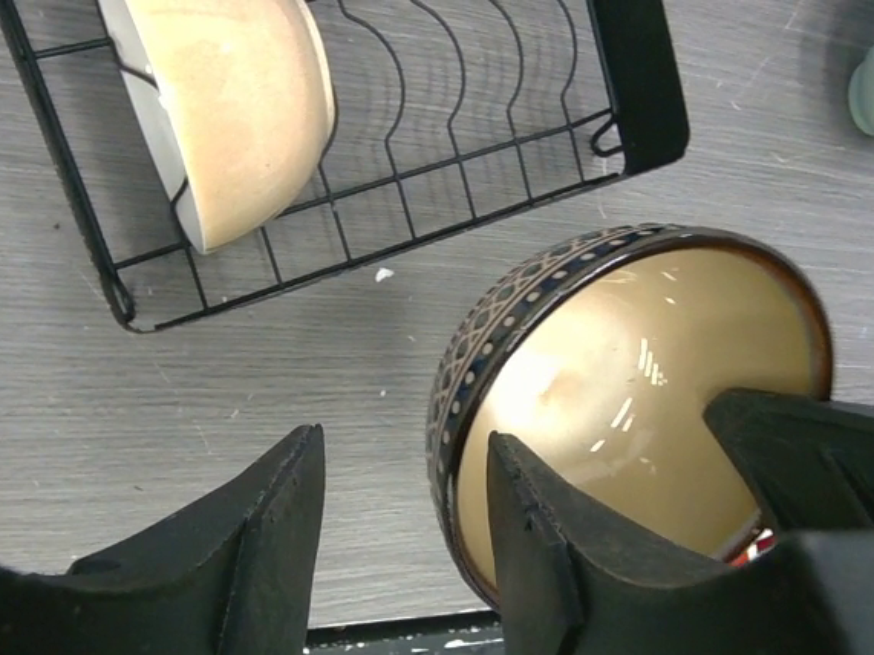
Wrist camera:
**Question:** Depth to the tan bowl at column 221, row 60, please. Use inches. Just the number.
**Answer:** 8.0

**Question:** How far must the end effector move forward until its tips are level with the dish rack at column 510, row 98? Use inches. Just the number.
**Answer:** 10.3

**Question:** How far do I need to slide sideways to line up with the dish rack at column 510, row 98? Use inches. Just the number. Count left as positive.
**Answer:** -2.2

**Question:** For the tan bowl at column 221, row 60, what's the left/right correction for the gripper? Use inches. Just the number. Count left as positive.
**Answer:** +2.2

